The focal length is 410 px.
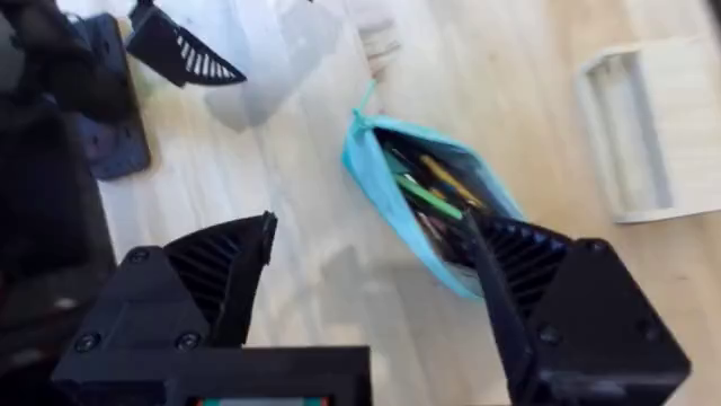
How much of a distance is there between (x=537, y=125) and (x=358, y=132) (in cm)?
21.9

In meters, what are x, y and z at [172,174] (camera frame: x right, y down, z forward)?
(-0.237, -0.028, 0.507)

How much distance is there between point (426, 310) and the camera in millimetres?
472

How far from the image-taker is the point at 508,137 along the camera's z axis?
1.592 ft

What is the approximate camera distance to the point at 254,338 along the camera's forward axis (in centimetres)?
48.3

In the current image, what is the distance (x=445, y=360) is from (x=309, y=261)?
192 millimetres

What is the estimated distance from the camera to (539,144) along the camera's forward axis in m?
0.482

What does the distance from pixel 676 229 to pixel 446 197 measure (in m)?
0.268

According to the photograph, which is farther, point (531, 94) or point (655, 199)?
point (531, 94)

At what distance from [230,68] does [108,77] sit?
187 millimetres

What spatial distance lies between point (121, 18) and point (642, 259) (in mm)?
696

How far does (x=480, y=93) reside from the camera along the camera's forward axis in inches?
19.38

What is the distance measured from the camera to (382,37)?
0.506 m

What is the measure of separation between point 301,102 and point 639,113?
1.232 ft

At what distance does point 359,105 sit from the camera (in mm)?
499

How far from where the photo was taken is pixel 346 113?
0.500 metres

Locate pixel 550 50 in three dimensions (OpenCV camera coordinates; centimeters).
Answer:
(22.1, -17.6, 49.2)

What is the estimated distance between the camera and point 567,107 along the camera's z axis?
1.589 ft

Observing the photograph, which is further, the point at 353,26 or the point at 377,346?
the point at 353,26

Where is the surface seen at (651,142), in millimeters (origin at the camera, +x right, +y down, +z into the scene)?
(296, -57, 426)

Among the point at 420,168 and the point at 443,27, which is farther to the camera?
the point at 443,27
